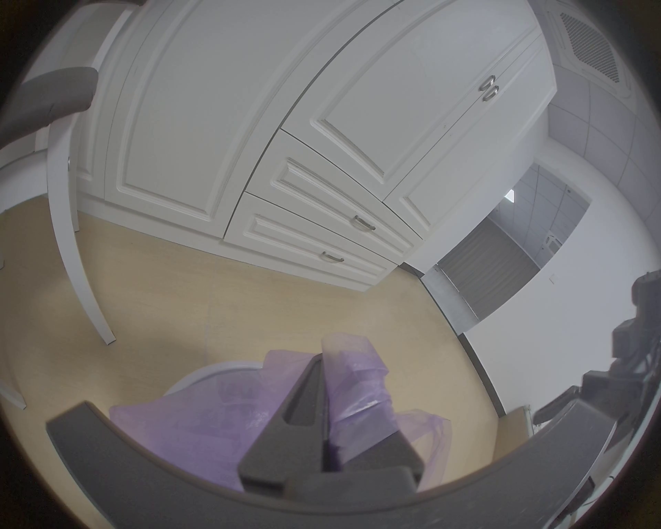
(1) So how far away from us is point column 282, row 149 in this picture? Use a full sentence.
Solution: Seen from the camera, point column 282, row 149 lies at a depth of 37.5 centimeters.
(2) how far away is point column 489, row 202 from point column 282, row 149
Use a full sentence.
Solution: The vector from point column 282, row 149 to point column 489, row 202 has a length of 243.7 centimeters.
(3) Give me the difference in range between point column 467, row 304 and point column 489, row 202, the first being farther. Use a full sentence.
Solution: The depth gap between point column 489, row 202 and the farther point column 467, row 304 is 306.1 centimeters.
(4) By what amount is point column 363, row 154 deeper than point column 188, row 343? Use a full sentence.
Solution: Point column 363, row 154 sits deeper in the scene than point column 188, row 343, by 11.8 centimeters.
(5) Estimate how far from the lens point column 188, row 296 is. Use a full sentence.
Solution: The camera sees point column 188, row 296 at a depth of 40.0 centimeters.
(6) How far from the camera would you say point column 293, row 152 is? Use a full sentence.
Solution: The image puts point column 293, row 152 at a depth of 38.7 centimeters.
